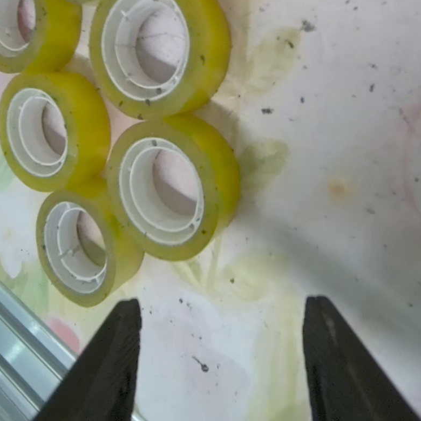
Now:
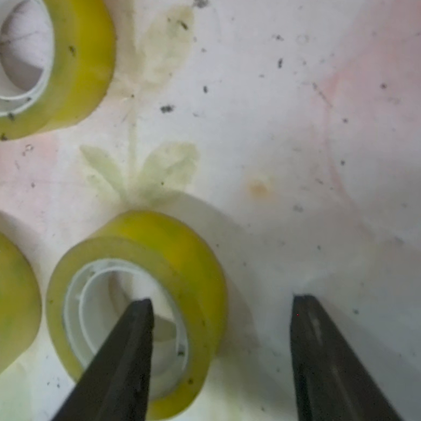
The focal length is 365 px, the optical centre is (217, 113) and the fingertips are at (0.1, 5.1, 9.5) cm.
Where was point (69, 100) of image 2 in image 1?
[194, 96]
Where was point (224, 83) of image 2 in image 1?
[319, 97]
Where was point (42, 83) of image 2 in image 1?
[175, 80]
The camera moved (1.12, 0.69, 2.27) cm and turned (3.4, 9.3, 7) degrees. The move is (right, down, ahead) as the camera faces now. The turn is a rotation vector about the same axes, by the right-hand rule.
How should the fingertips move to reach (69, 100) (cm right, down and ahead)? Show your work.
Same point in image 1: (194, 96)
Lens distortion: small
With the camera's turn undone = (194, 96) rotated by (-3.4, -9.3, -7) degrees = (133, 124)
Shift in x = 133 - 69 = 64 px
Pixels from centre = 133 - 217 = -84 px
Depth = (focal length × move right - pixels from centre × move ahead) / shift = (365 × 1.12 - (-84) × 2.27) / 64 = (408.8 - (-190.68)) / 64 = 599.48 / 64 = 9.4 cm
Right of the camera = (x - centre x) × depth / focal length = (69 - 217) × 9.4 / 365 = -3.8 cm
Down from the camera = (y - centre y) × depth / focal length = (100 - 113) × 9.4 / 365 = -0.3 cm
Offset = (right, down, depth) - fingertips = (-3.8, -0.3, 9.4) - (0.1, 5.1, 9.5) = (-3.9, -5.4, -0.1) cm
Between the fingers? no
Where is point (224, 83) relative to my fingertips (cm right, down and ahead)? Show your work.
Same point in image 1: (319, 97)
Lens distortion: small
With the camera's turn undone = (319, 97) rotated by (-3.4, -9.3, -7) degrees = (256, 110)
Shift in x = 256 - 224 = 32 px
Pixels from centre = 256 - 217 = 39 px
Depth = (focal length × move right - pixels from centre × move ahead) / shift = (365 × 1.12 - 39 × 2.27) / 32 = (408.8 - 88.53) / 32 = 320.27 / 32 = 10.0 cm
Right of the camera = (x - centre x) × depth / focal length = (224 - 217) × 10.0 / 365 = 0.2 cm
Down from the camera = (y - centre y) × depth / focal length = (83 - 113) × 10.0 / 365 = -0.8 cm
Offset = (right, down, depth) - fingertips = (0.2, -0.8, 10.0) - (0.1, 5.1, 9.5) = (0.1, -5.9, 0.5) cm
Between the fingers? no
